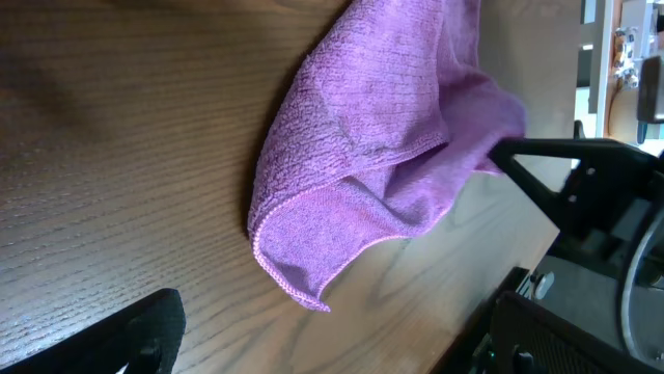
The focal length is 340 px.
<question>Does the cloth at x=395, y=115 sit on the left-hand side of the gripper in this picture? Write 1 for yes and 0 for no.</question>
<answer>0</answer>
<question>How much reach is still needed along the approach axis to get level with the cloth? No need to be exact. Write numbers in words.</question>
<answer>Eighteen centimetres</answer>
